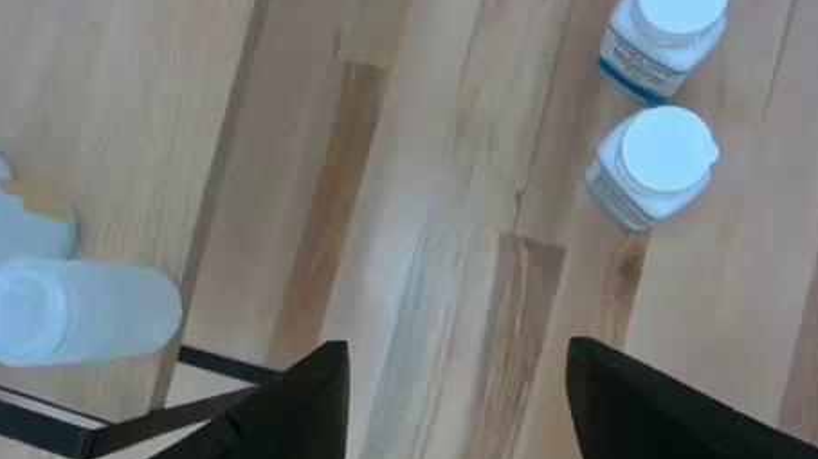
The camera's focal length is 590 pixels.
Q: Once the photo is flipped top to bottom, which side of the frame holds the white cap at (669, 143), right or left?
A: Right
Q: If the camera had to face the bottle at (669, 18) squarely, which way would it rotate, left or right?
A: Right
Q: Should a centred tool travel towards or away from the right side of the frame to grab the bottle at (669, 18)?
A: Towards
